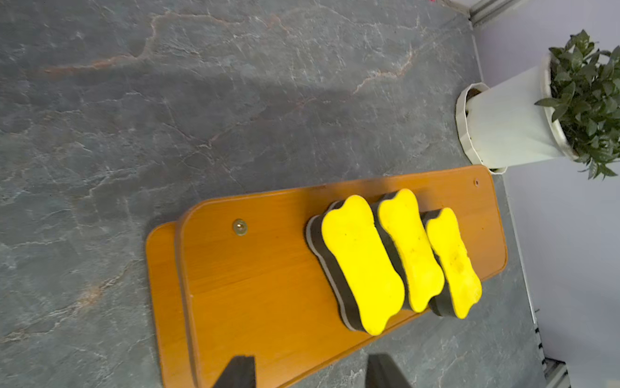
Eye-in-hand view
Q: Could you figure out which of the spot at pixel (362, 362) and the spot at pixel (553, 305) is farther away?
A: the spot at pixel (553, 305)
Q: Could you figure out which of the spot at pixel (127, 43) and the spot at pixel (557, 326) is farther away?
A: the spot at pixel (557, 326)
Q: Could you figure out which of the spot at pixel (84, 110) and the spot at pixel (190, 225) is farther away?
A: the spot at pixel (84, 110)
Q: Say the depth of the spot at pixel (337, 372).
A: 345 mm
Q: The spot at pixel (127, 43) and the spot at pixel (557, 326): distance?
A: 847 mm
